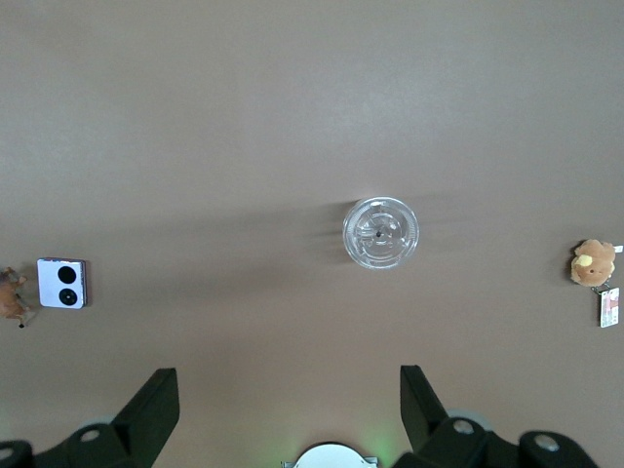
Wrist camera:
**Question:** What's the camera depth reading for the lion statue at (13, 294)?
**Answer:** 644 millimetres

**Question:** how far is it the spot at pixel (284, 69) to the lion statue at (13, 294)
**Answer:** 596 millimetres

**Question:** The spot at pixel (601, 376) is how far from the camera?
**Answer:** 683 millimetres

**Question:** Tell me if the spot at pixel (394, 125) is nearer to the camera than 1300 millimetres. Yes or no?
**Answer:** yes

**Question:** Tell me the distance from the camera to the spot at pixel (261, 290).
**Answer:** 656 millimetres

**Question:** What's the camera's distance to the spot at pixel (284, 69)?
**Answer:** 576 millimetres

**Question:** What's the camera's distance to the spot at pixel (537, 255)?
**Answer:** 635 millimetres

